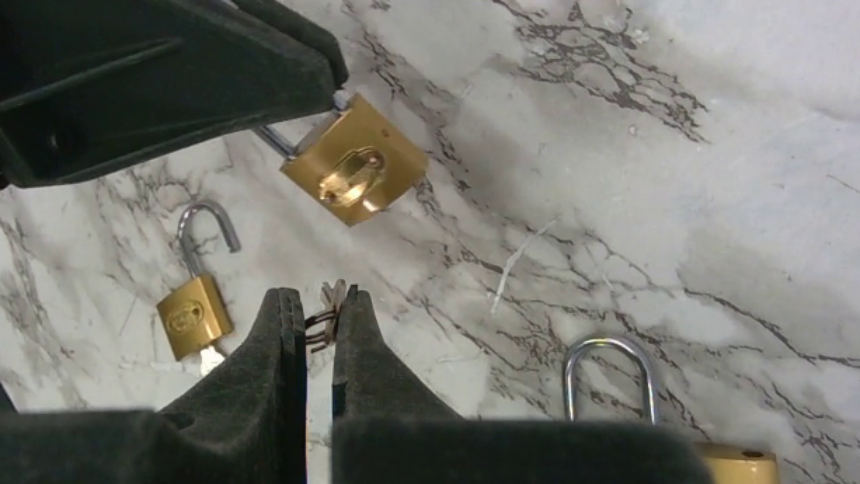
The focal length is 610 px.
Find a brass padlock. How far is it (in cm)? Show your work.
Position in the image: (355, 162)
Endpoints: (304, 190), (377, 112)
Apparent size = √((377 - 304)² + (190 - 112)²) = 107 px
Actual size ≈ 2.8 cm
Depth = focal length × actual size / apparent size = 610 × 2.8 / 107 = 16.0 cm
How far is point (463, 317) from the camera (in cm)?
22.8
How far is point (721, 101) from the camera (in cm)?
18.0
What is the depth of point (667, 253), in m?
0.190
